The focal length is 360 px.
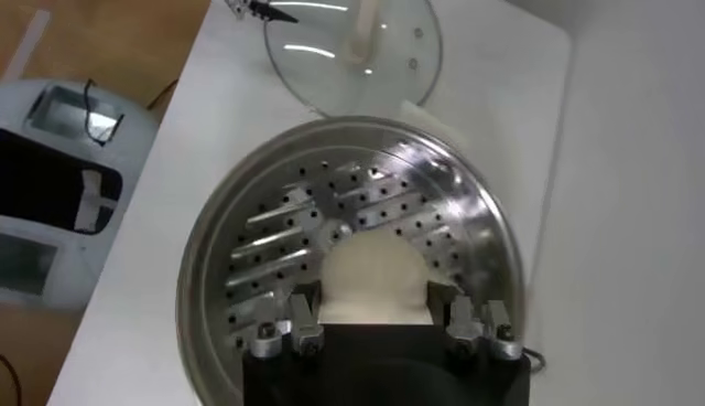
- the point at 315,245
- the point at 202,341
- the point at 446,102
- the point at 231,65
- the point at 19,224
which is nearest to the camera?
the point at 202,341

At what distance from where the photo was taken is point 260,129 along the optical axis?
1.641 ft

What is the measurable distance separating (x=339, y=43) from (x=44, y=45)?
1.061 m

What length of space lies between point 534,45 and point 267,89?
467mm

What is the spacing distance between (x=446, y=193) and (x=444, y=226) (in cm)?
3.6

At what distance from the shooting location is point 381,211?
1.216 ft

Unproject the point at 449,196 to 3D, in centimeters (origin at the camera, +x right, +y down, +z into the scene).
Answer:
(9.3, -0.8, 35.9)

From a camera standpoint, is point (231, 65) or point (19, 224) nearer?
point (231, 65)

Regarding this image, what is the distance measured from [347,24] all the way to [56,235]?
86.7cm

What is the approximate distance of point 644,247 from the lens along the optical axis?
1.387ft

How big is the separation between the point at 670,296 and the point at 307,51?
54.0 cm

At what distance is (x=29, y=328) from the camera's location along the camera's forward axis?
0.937 m

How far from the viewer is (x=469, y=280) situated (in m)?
0.361

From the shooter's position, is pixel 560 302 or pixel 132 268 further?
pixel 560 302

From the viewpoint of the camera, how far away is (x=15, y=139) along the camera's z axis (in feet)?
2.506

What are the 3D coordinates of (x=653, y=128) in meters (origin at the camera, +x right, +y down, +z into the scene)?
(0.383, -0.098, 0.460)

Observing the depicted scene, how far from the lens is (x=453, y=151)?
0.324 metres

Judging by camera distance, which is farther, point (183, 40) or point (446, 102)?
point (183, 40)

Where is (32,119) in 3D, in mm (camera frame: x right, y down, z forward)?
(-790, -206, 872)

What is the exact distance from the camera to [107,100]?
933 mm

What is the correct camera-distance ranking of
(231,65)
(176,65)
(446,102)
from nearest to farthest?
(231,65)
(446,102)
(176,65)

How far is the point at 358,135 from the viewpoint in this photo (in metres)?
0.320

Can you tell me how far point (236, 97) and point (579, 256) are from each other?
0.532 metres
